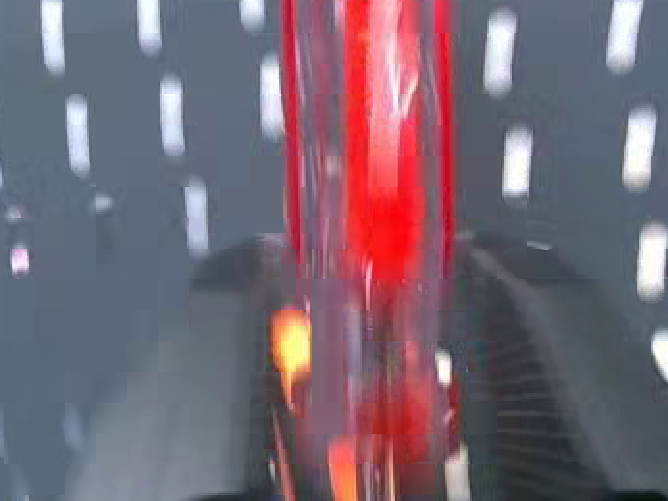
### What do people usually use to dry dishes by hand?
A tea towel

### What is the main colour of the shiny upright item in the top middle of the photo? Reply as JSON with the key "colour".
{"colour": "red"}

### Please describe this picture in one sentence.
A blurry close-up shows a shiny, partly see-through item between two gripper fingers, in front of a blue-grey surface with rows of pale slots.

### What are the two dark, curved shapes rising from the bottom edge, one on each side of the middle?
Gripper fingers

### Give me the depth of the point located at (366, 31). [mm] Answer in JSON.
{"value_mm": 101}

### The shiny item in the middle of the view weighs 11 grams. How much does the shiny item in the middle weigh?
It weighs 11 grams.

### Estimate depth: pixel (241, 24). [mm] Answer in JSON.
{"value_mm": 151}

